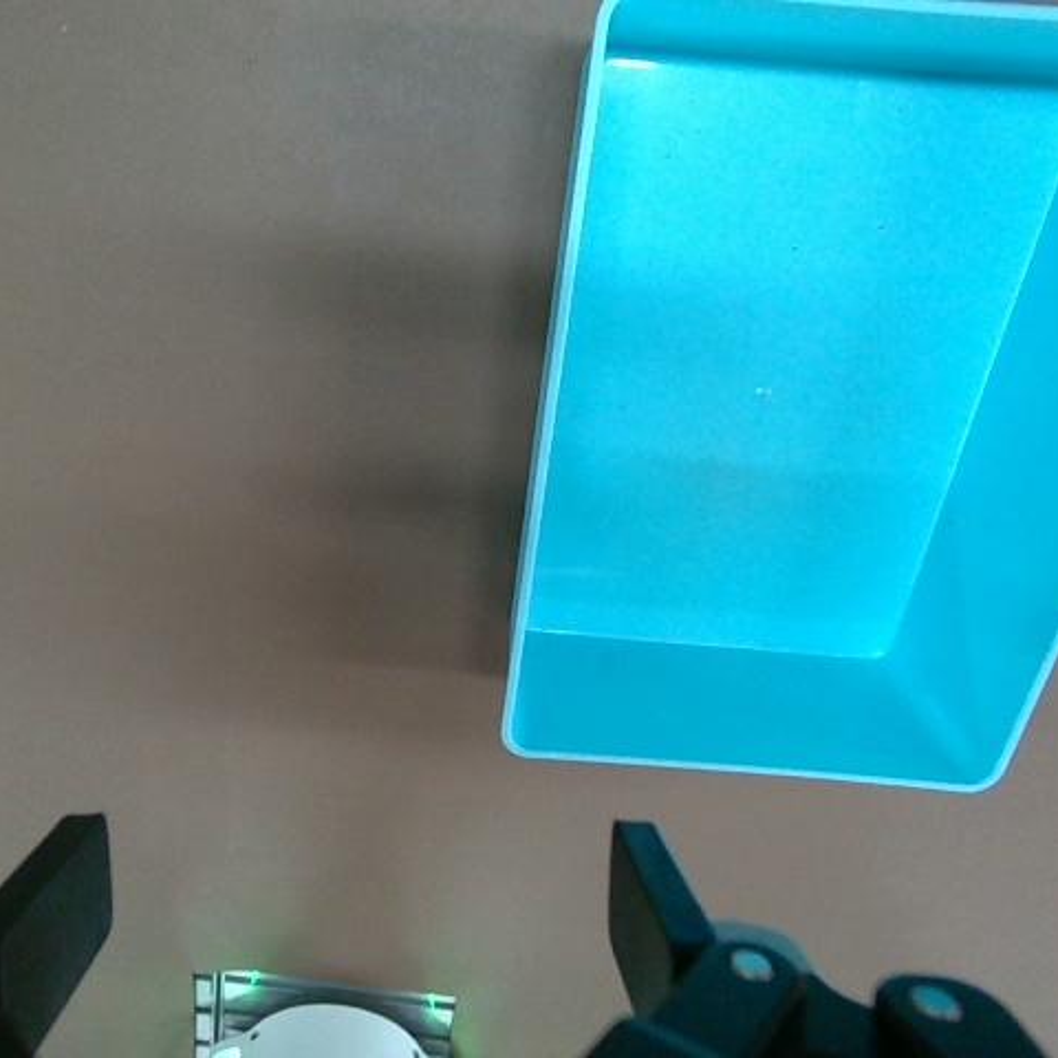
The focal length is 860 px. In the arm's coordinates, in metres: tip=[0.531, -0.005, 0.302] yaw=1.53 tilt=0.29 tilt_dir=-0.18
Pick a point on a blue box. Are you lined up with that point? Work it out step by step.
Blue box: at (827, 468)
Where the gripper would land: (422, 414)
Error right in the image ≈ 0.216 m
Error up in the image ≈ -0.028 m
Image right, in the arm's axes = (cos(yaw), sin(yaw)) = (cos(1.53), sin(1.53)) = (0.041, 0.999)
Image up, in the arm's axes = (-sin(yaw), cos(yaw)) = (-0.999, 0.041)
Move = error right · image right + error up · image up = 0.216 · (0.041, 0.999) + (-0.028) · (-0.999, 0.041) = (0.037, 0.215) m
New position = tip + move = (0.531, -0.005) + (0.037, 0.215) = (0.568, 0.210) m
Length of the move = √(0.037² + 0.215²) = 0.218 m
Lined up (within 0.02 m)? 0.218 ≥ 0.02, so no
